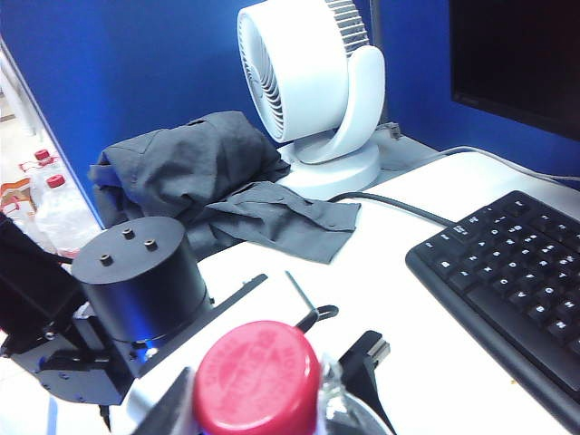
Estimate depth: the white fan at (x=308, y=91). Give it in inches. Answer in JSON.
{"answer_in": 21.4}
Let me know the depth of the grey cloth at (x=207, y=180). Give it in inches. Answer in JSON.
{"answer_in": 21.0}
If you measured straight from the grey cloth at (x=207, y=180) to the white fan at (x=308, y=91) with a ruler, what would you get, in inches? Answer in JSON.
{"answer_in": 6.9}
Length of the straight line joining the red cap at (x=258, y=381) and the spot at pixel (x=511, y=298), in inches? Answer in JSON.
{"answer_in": 12.7}
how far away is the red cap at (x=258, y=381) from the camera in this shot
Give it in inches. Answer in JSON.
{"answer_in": 3.6}
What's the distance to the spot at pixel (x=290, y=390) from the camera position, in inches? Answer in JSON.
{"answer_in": 3.5}
